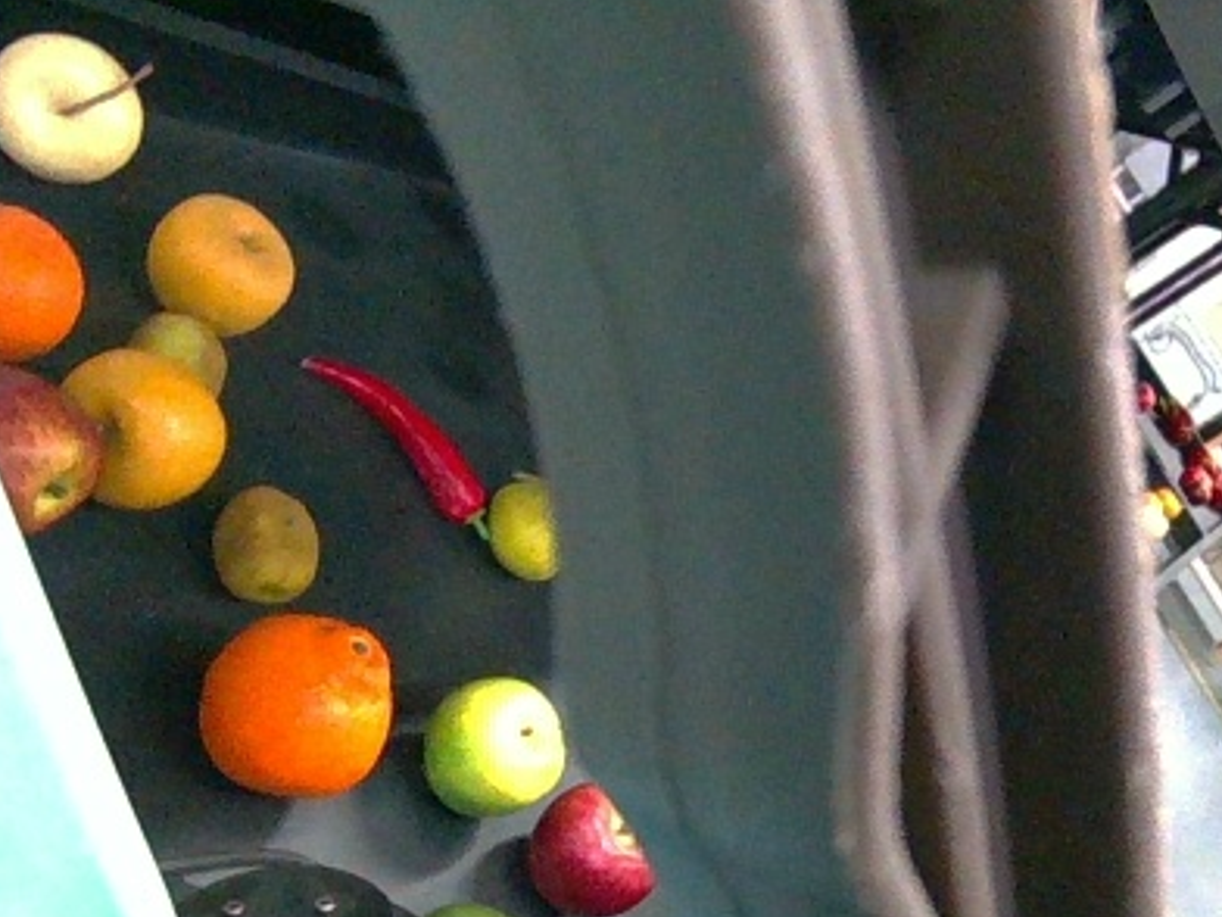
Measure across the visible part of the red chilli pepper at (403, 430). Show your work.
Real span ≈ 13.8 cm
Edges: (337, 359), (481, 514)
Span in the image = √((481 - 337)² + (514 - 359)²) = 212 px
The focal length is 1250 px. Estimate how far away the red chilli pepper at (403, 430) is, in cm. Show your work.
Distance from the camera = focal length × real span / span in the image = 1250 × 13.8 / 212 = 81.4 cm
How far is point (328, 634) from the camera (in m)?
0.610
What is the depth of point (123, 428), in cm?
59.9
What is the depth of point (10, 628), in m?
0.197
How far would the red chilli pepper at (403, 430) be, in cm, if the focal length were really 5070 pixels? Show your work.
Distance from the camera = focal length × real span / span in the image = 5070 × 13.8 / 212 = 330.0 cm
